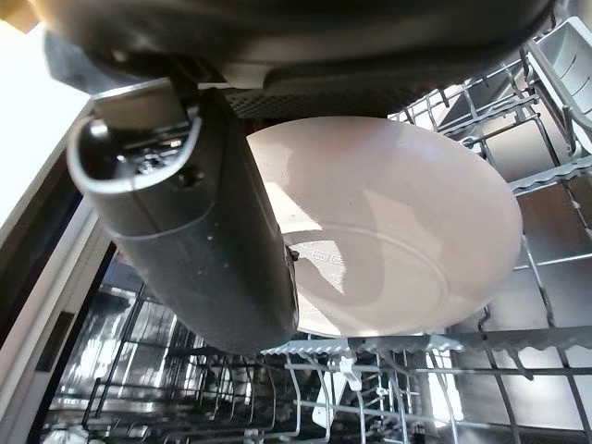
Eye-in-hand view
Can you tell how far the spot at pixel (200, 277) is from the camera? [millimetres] I'd estimate 64 millimetres.
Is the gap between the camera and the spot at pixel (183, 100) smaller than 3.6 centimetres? no
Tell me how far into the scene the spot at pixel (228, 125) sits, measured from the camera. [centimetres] 5.5 centimetres.
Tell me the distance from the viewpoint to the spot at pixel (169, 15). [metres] It's 0.038 metres away.
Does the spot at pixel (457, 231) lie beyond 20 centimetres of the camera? no
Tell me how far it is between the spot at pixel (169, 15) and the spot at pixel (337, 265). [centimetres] That's roughly 9.9 centimetres.
